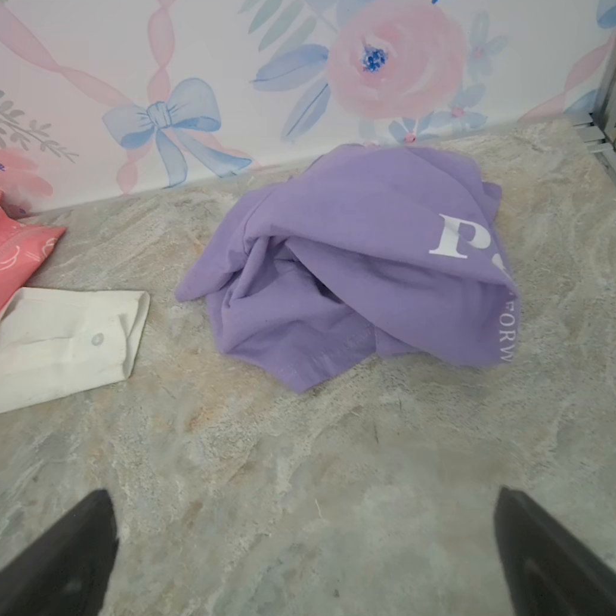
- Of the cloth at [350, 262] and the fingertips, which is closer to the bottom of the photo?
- the fingertips
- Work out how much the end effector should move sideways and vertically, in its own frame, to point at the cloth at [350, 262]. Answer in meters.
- right by 0.036 metres and down by 0.034 metres
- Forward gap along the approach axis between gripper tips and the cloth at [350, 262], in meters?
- 0.212 metres
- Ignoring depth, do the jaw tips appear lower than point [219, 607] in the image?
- no
